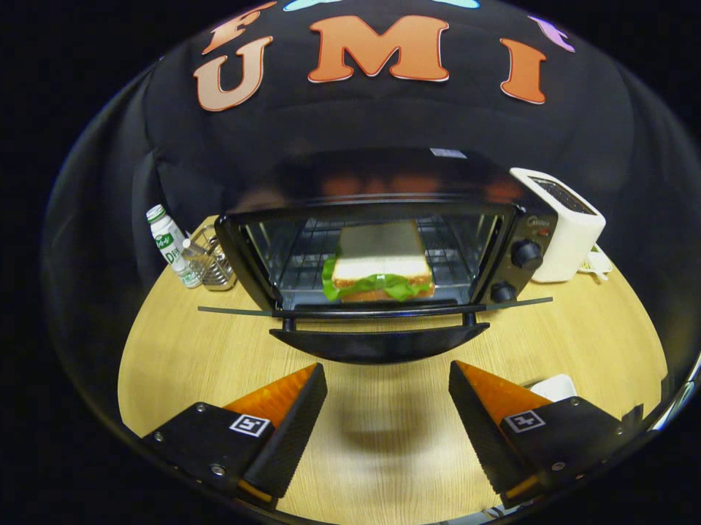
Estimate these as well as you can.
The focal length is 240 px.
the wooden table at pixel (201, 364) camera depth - 0.256 metres
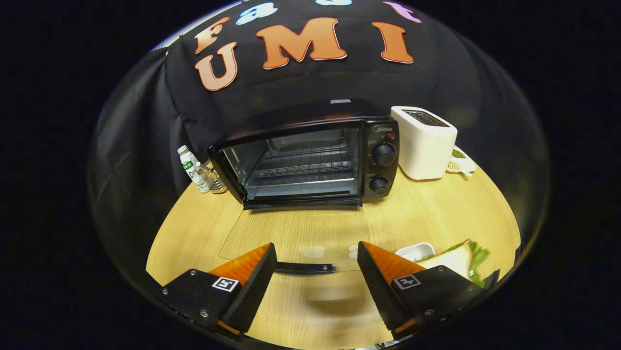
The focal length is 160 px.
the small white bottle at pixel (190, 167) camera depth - 0.374 metres
